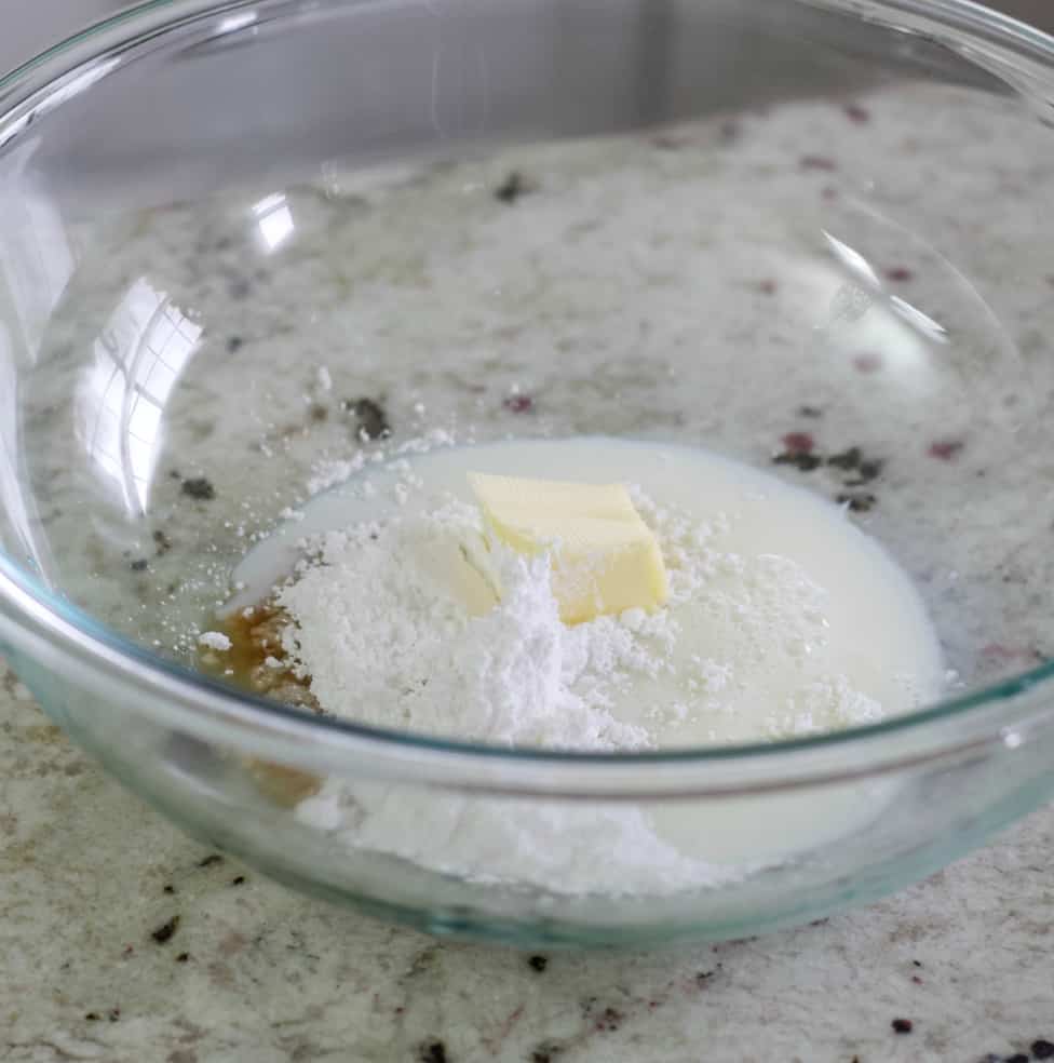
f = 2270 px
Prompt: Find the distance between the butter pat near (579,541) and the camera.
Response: 42.7 cm

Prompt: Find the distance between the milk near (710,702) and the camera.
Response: 41.4 cm

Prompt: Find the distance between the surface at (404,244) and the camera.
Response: 52.1 cm

